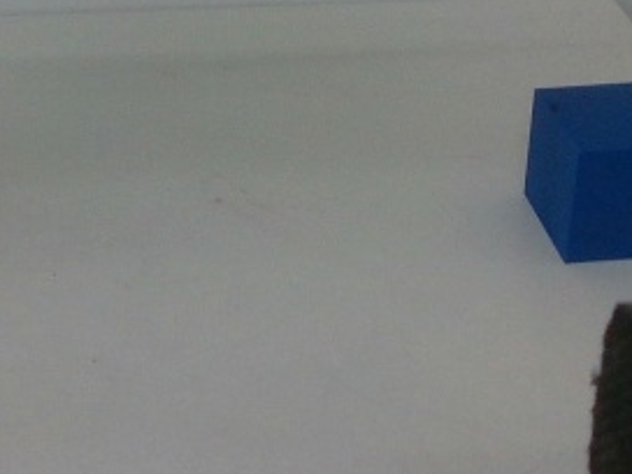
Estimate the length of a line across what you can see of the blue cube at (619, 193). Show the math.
Physical span ≈ 6.9 cm
Edge pixels: (619, 84), (619, 259)
Span in pixels = 259 − 84 = 175 px
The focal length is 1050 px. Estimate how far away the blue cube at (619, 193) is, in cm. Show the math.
Distance from the camera = focal length × physical span / span in pixels = 1050 × 6.9 / 175 = 41.4 cm
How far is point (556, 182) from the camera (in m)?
0.400
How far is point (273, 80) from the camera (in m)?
0.555
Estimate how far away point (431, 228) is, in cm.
42.5
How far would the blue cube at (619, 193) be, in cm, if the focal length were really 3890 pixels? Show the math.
Distance from the camera = focal length × physical span / span in pixels = 3890 × 6.9 / 175 = 153.4 cm
